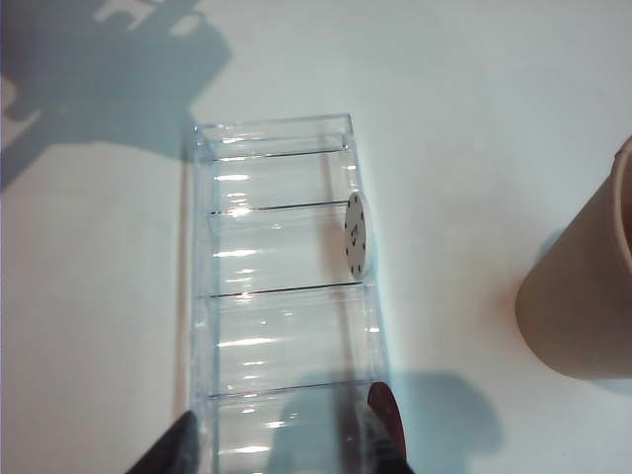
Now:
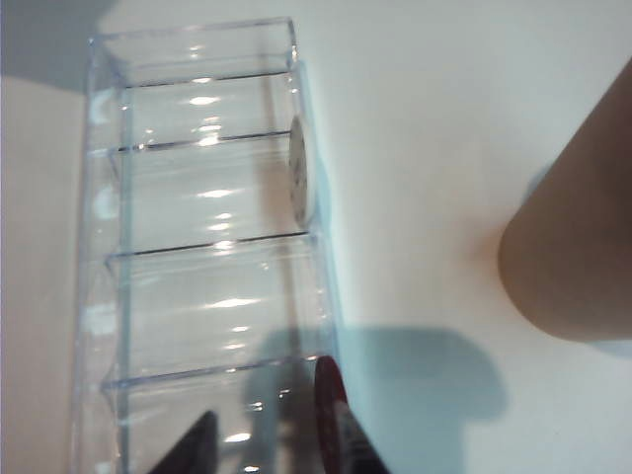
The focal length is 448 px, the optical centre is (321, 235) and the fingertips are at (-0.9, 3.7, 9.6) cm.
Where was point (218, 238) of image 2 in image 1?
[288, 285]
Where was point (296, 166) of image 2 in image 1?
[353, 230]
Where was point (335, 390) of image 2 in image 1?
[390, 407]
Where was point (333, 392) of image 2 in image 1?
[388, 409]
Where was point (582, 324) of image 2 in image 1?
[582, 365]
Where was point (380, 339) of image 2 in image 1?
[415, 379]
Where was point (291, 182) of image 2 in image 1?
[347, 241]
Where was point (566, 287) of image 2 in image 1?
[569, 336]
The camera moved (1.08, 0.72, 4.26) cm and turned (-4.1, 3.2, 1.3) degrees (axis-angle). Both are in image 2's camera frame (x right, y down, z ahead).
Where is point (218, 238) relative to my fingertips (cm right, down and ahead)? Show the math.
Match in image 1: (288, 285)
Lens distortion: small
Without the rotation = (288, 285) rotated by (4.1, -3.2, -1.3) degrees = (264, 254)
Parallax in x = 264 − 218 = 46 px
Pixels from centre = 264 − 321 = -57 px
Depth = (focal length × move right − pixels from centre × move ahead) / parallax = (448 × 1.08 − (-57) × 4.26) / 46 = (483.84 − (-242.82)) / 46 = 726.66 / 46 = 15.8 cm
Right of the camera = (x − centre x) × depth / focal length = (218 − 321) × 15.8 / 448 = -3.6 cm
Down from the camera = (y − centre y) × depth / focal length = (238 − 235) × 15.8 / 448 = 0.1 cm
Offset = (right, down, depth) − fingertips = (-3.6, 0.1, 15.8) − (-0.9, 3.7, 9.6) = (-2.7, -3.6, 6.2) cm
Between the fingers? no
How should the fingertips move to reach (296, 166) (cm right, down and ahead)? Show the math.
Match in image 1: (353, 230)
Lens distortion: small
Without the rotation = (353, 230) rotated by (4.1, -3.2, -1.3) degrees = (327, 197)
Parallax in x = 327 − 296 = 31 px
Pixels from centre = 327 − 321 = 6 px
Depth = (focal length × move right − pixels from centre × move ahead) / parallax = (448 × 1.08 − 6 × 4.26) / 31 = (483.84 − 25.56) / 31 = 458.28 / 31 = 14.8 cm
Right of the camera = (x − centre x) × depth / focal length = (296 − 321) × 14.8 / 448 = -0.8 cm
Down from the camera = (y − centre y) × depth / focal length = (166 − 235) × 14.8 / 448 = -2.3 cm
Offset = (right, down, depth) − fingertips = (-0.8, -2.3, 14.8) − (-0.9, 3.7, 9.6) = (0.1, -6.0, 5.2) cm
Between the fingers? no
